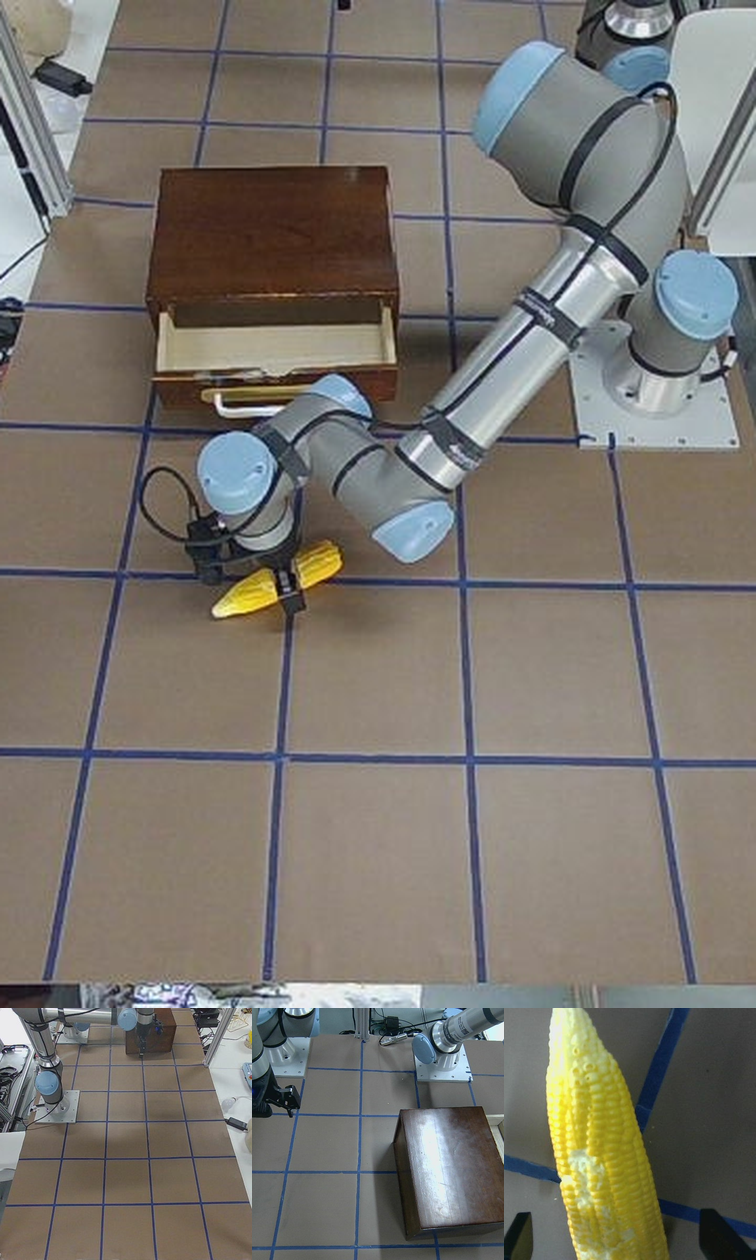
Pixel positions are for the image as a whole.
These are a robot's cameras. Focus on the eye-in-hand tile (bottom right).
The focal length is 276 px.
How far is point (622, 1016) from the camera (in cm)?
15.7
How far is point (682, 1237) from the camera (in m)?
0.192
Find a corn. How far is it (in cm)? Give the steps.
Pixel: (599, 1170)
Edge pixels: (551, 1142), (637, 1124)
Apparent span = √((637 − 551)² + (1142 − 1124)²) = 88 px
Real span ≈ 4.4 cm
Depth = focal length × real span / apparent span = 276 × 4.4 / 88 = 13.8 cm
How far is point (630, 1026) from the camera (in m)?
0.158
